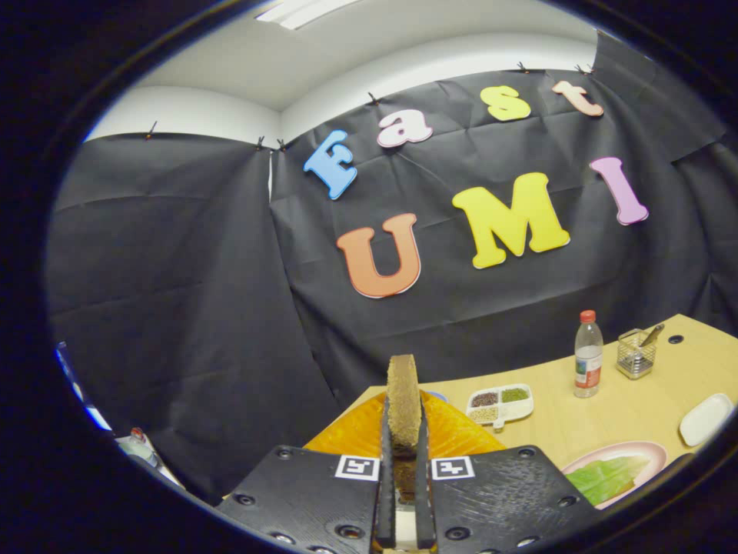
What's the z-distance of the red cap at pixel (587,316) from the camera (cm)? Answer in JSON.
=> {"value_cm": 32.4}
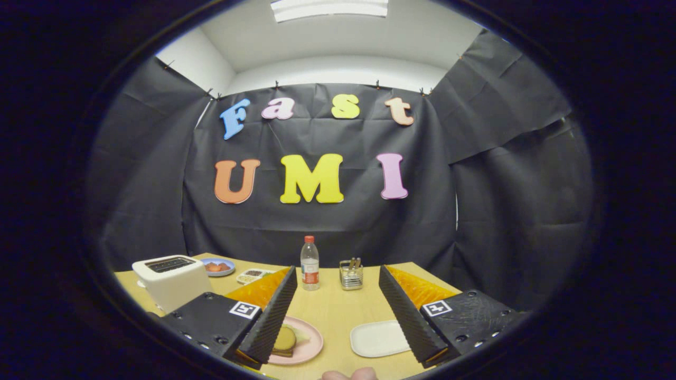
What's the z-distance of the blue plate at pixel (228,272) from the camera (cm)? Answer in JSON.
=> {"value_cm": 50.0}
